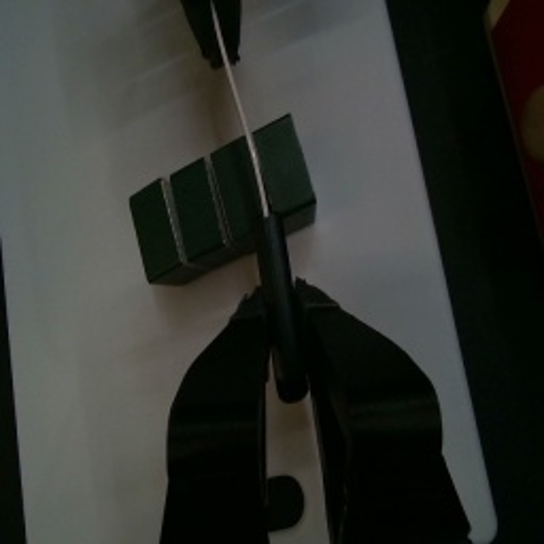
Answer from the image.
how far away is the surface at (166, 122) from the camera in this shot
~20.8cm
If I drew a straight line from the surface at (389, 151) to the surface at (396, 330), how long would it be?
~7.5cm
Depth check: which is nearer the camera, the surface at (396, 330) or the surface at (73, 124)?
the surface at (396, 330)
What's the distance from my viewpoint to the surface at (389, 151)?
~18.8cm
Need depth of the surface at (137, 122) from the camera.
~21.1cm
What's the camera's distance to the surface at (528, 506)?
~16.7cm
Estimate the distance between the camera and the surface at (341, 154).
~19.1cm
